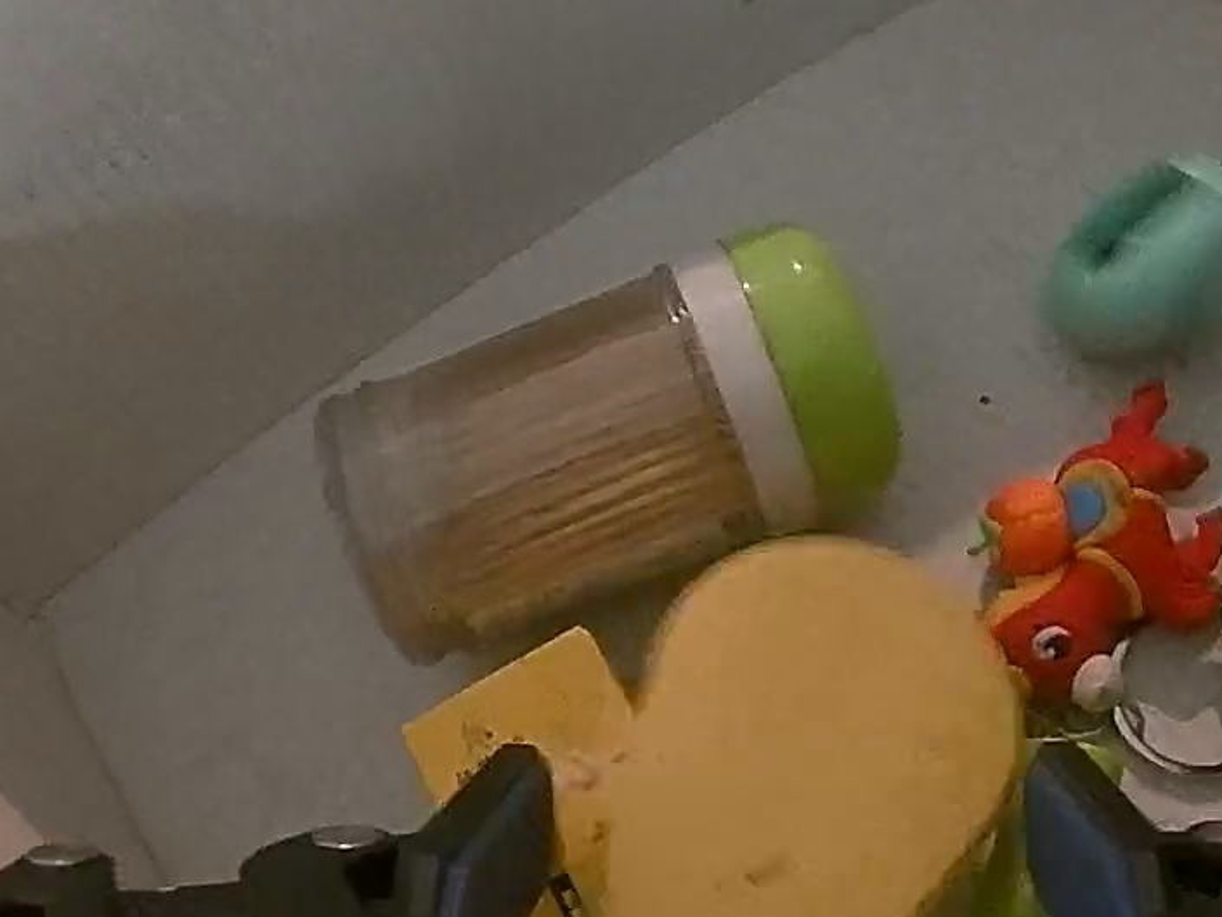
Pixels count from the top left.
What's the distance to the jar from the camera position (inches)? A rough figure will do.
7 inches
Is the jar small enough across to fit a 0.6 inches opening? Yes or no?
No
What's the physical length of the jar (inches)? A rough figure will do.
3 inches
